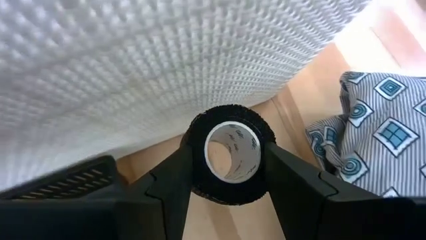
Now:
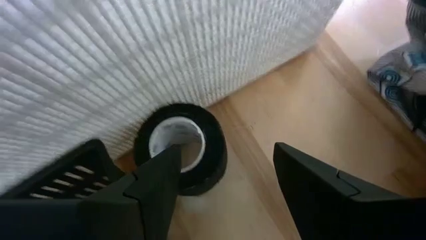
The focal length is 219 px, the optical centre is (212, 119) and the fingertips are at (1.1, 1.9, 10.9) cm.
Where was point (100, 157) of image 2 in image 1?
[109, 168]
